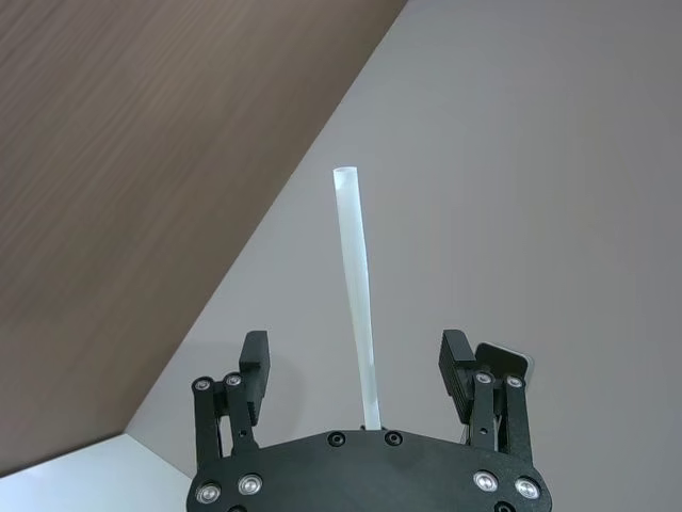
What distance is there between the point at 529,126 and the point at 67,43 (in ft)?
2.392

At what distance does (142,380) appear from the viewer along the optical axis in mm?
710

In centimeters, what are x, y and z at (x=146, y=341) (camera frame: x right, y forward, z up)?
(-30.1, 64.8, -13.0)

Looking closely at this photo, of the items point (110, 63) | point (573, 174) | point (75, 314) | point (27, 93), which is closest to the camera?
point (27, 93)

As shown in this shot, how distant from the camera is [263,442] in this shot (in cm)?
74.0

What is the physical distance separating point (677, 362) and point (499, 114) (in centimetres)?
51.1

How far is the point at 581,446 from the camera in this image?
0.658m

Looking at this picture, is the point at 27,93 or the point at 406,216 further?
the point at 406,216

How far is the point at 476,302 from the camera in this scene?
72.0 cm

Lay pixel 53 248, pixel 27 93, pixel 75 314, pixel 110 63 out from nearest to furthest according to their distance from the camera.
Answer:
pixel 27 93, pixel 110 63, pixel 53 248, pixel 75 314

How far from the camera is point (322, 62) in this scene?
0.669 metres

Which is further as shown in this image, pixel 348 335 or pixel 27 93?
pixel 348 335

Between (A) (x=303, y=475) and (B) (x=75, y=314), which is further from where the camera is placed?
(B) (x=75, y=314)

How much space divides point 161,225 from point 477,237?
517mm

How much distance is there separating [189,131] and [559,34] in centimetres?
73.7

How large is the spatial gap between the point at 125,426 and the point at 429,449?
2.637 feet

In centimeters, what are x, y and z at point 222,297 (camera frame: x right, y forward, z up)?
(-22.0, 78.4, -7.3)

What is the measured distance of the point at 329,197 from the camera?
2.615 feet

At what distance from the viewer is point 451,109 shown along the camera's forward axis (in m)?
0.795

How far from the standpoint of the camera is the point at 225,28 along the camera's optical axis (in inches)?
16.67

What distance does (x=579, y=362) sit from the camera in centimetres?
68.2

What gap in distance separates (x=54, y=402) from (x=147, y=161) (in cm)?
32.8

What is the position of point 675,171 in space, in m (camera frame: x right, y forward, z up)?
(0.583, 0.722, 0.151)
